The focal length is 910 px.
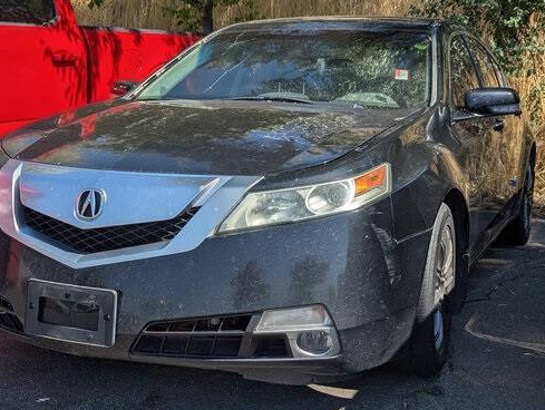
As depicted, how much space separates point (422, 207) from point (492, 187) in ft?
5.22

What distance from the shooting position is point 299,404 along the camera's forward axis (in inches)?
143

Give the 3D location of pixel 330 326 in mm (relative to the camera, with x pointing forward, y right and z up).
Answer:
(3187, 202, -426)

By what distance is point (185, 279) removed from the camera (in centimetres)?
310

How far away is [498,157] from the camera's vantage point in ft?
17.3

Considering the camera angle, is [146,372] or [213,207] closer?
[213,207]

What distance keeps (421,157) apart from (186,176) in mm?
1066

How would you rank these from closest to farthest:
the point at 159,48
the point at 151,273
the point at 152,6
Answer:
the point at 151,273, the point at 159,48, the point at 152,6

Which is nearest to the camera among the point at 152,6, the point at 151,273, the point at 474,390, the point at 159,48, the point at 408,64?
the point at 151,273

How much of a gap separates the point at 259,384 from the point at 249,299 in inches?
33.0

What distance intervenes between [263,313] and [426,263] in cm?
80

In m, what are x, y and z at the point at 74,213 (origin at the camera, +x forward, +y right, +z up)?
(3.26, -0.72, -0.03)

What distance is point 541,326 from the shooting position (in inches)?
188

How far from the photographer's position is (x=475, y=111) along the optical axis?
466cm

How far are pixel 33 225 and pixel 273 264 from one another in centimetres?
94

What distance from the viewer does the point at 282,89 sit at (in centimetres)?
457

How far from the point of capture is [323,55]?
4.72 meters

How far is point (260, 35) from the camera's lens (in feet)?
16.7

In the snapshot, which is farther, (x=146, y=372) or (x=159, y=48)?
(x=159, y=48)

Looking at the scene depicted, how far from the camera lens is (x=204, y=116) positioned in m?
4.08

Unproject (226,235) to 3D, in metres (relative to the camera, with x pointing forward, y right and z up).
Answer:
(3.13, -0.16, -0.11)

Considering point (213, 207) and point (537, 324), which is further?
point (537, 324)

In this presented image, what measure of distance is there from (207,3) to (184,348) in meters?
7.77
